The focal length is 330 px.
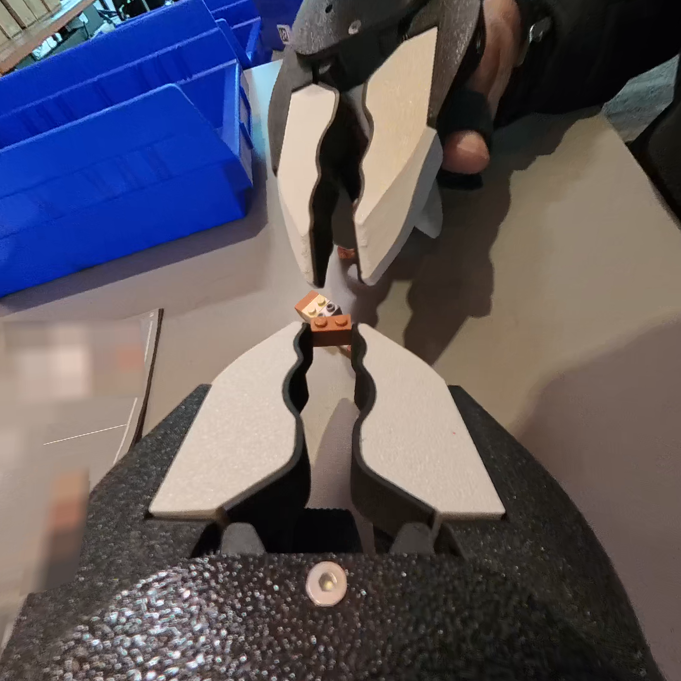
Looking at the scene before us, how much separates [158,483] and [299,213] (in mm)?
112

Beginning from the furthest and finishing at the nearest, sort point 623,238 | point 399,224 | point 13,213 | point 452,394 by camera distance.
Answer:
point 13,213 → point 623,238 → point 399,224 → point 452,394

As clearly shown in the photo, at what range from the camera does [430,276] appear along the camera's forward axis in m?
0.213

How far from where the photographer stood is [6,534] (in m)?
0.168

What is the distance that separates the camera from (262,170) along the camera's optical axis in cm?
33.1

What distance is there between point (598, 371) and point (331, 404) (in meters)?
0.129

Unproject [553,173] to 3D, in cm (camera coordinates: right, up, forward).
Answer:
(14.5, 11.3, 23.8)

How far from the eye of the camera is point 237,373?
0.096 metres

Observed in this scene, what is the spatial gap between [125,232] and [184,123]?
0.112 m

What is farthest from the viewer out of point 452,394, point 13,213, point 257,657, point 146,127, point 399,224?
point 13,213

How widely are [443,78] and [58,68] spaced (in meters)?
0.430

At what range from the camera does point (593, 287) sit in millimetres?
184

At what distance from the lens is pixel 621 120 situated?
145.0cm

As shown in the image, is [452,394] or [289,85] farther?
[289,85]

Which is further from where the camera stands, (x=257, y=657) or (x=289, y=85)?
(x=289, y=85)

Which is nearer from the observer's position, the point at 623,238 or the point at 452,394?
the point at 452,394

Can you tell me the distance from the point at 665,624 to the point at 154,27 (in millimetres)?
538

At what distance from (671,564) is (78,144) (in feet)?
1.201

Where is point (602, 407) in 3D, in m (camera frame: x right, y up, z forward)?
(0.116, -0.031, 0.149)

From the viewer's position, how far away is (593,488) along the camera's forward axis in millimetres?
134

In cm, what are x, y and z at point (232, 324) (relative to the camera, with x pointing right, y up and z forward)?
(-7.4, 1.0, 22.8)

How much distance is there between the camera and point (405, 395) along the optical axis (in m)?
0.090

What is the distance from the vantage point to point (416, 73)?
127mm
